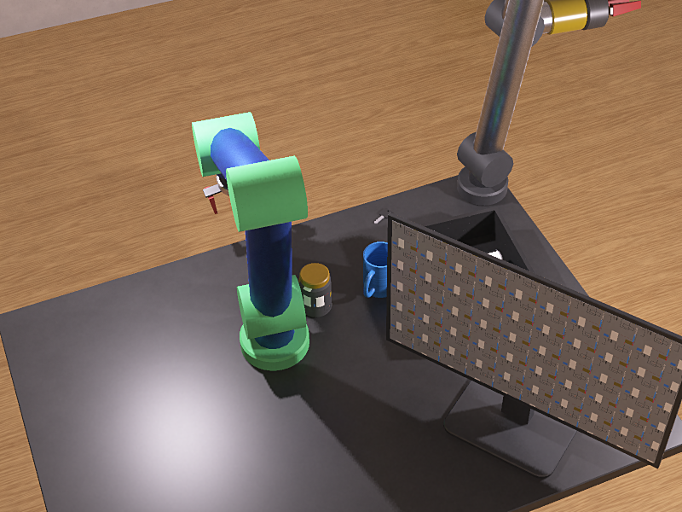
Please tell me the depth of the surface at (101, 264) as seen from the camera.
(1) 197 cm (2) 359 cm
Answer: (2)
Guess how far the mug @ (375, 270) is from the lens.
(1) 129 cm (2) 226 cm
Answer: (2)
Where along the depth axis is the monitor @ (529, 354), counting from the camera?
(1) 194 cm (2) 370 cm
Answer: (1)
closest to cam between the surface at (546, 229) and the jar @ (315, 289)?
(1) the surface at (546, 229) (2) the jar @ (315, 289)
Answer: (2)
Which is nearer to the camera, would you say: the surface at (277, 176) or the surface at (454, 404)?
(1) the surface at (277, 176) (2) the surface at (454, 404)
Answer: (1)
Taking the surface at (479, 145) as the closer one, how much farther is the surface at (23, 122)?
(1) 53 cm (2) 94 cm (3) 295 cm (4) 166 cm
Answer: (4)
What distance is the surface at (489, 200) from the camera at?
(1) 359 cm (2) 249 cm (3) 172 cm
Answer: (2)
